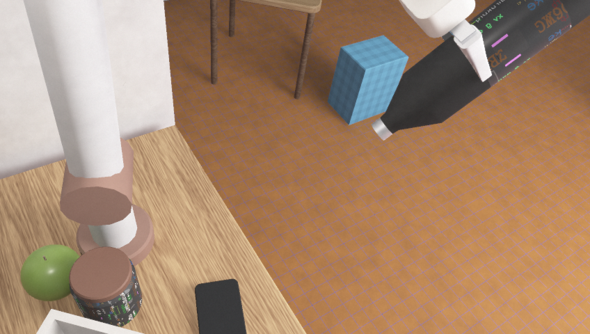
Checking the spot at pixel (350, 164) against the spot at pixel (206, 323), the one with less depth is the spot at pixel (206, 323).
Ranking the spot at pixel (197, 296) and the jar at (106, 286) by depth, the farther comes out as the spot at pixel (197, 296).
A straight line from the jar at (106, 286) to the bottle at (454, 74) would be 540 mm long.
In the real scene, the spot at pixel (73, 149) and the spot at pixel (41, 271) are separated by 215 mm, point to point.
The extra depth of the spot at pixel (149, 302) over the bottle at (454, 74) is 132 mm.
